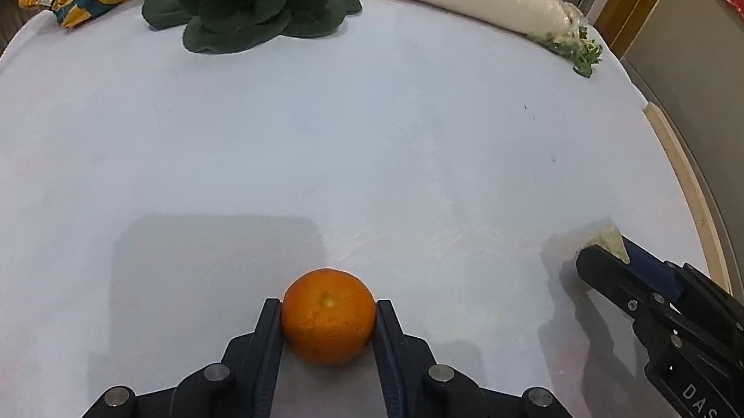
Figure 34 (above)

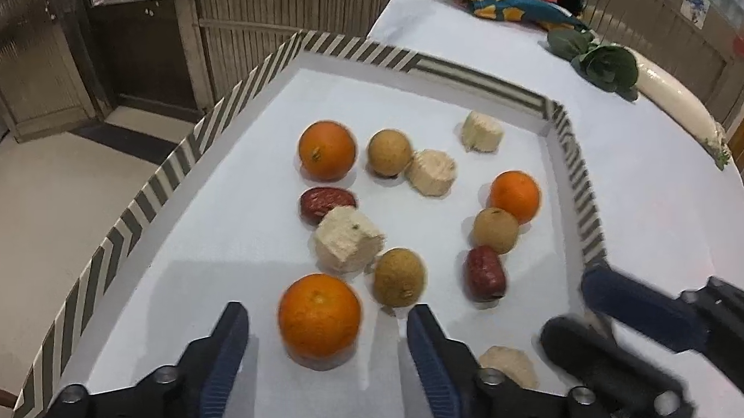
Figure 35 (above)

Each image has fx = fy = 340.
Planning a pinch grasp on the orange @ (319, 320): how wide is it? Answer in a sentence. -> To fit around the orange @ (319, 320), the fingers should spread 3.2cm.
